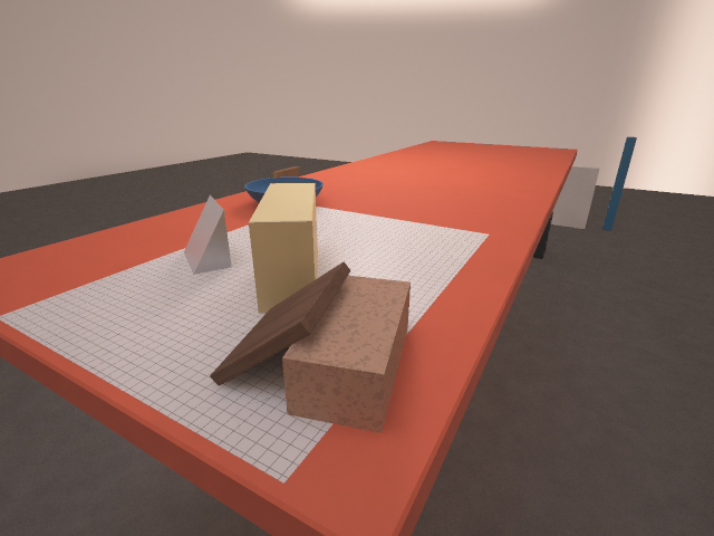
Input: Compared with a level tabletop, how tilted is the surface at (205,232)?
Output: 59°
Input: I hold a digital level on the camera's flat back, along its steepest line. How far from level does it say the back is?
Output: 66°
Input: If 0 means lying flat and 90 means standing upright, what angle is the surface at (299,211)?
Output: 0°
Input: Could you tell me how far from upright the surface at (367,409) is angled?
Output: 0°
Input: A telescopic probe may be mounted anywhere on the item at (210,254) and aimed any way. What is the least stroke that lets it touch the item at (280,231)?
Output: 4.4 cm
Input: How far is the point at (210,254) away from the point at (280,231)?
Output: 13.9 cm
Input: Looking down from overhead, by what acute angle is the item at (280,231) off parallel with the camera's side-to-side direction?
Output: 85°
